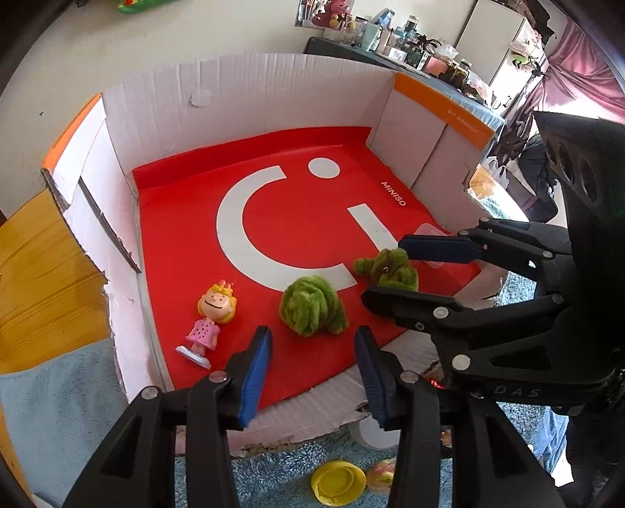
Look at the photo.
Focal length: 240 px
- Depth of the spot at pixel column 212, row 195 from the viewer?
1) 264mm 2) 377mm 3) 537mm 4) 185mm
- 4) 185mm
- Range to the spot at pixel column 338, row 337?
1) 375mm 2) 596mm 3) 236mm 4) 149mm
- 4) 149mm
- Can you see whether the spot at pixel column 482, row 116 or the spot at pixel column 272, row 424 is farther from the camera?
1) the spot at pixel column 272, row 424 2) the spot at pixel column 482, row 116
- 2) the spot at pixel column 482, row 116
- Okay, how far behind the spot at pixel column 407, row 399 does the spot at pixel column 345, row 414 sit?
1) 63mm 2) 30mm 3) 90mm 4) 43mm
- 2) 30mm
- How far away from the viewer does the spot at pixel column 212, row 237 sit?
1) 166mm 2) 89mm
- 1) 166mm
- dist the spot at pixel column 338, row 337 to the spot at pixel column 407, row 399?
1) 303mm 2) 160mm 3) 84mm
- 3) 84mm
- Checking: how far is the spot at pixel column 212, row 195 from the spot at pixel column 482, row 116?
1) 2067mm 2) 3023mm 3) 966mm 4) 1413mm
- 4) 1413mm
